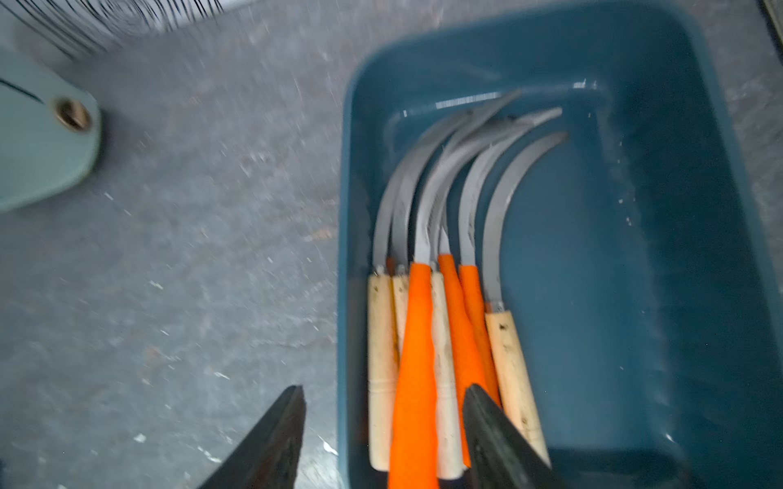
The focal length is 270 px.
the orange-handled sickle located at 417,338 horizontal side vs hand ... right
fingertips to the orange-handled sickle located at 417,338 along approach axis ... 0.081 m
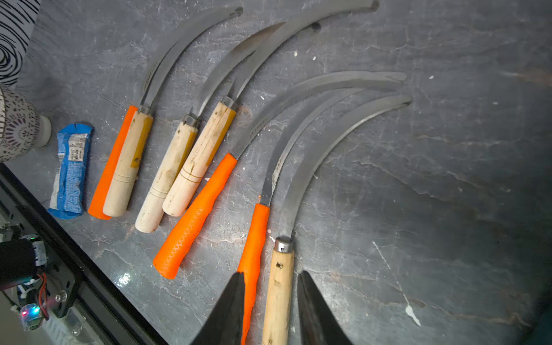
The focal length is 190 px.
the blue packet located at 72,170 horizontal side vs hand ... left
fingertips to the blue packet located at 72,170 along approach axis ... 0.184 m
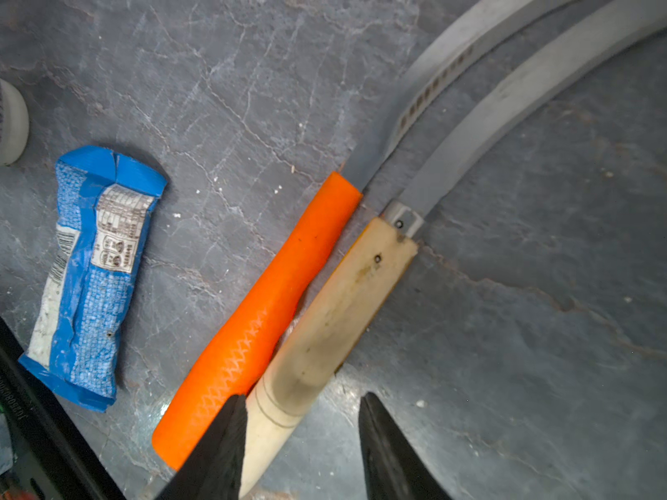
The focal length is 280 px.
the blue snack packet located at 93,276 horizontal side vs hand ... left
fingertips to the blue snack packet located at 93,276 along approach axis ... 0.057 m
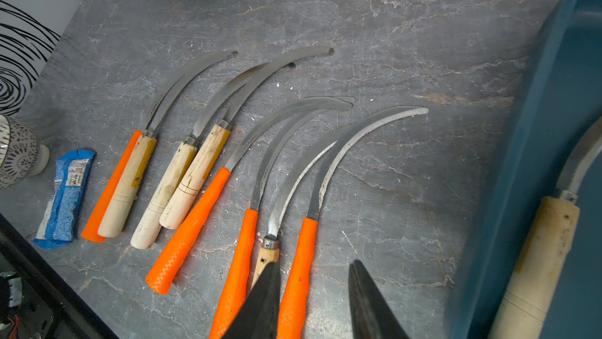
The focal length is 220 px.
the orange-handled sickle located at 298,251 horizontal side vs hand ... left
fingertips to the wood-handled sickle located at 542,258 along approach axis ... 0.050 m
